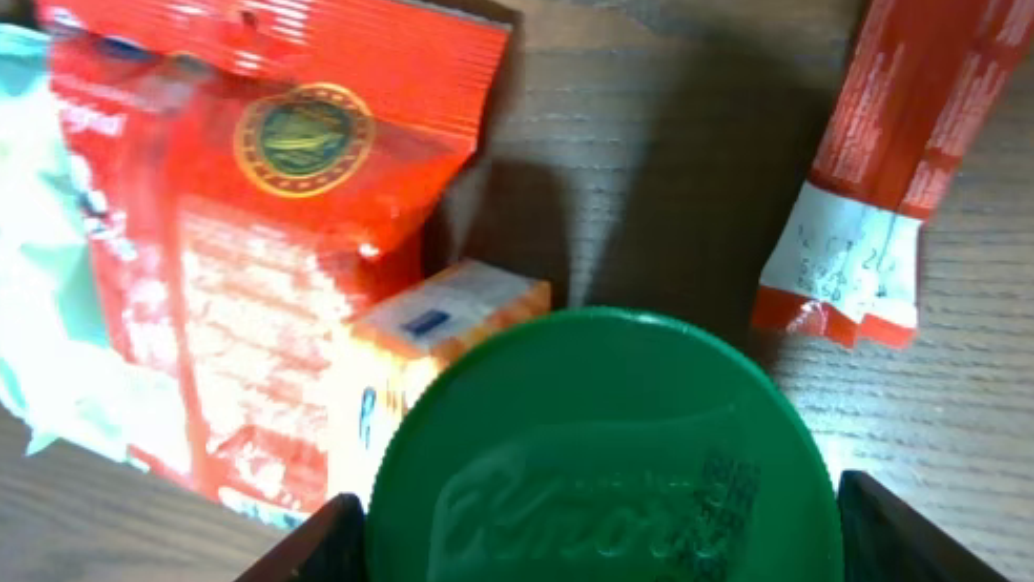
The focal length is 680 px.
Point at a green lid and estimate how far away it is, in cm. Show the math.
Location: (604, 526)
Opposite edges: (375, 492), (831, 492)
Apparent size = 831 − 375 = 456 px
True size ≈ 5.4 cm
Depth = focal length × true size / apparent size = 680 × 5.4 / 456 = 8.1 cm
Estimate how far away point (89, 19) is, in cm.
15.7
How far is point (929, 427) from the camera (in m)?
0.155
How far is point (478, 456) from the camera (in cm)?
8.1
